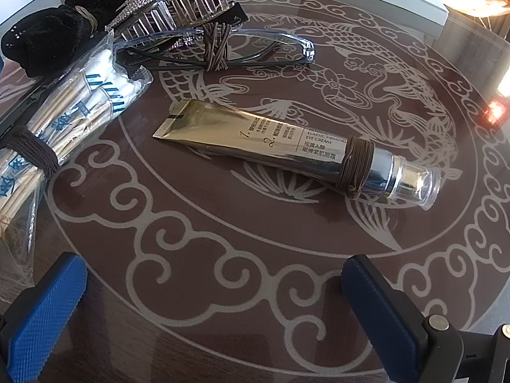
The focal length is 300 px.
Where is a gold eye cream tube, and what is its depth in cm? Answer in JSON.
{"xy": [339, 161], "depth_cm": 11.7}
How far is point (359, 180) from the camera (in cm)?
11.3
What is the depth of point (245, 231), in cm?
12.1
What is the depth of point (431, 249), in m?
0.11
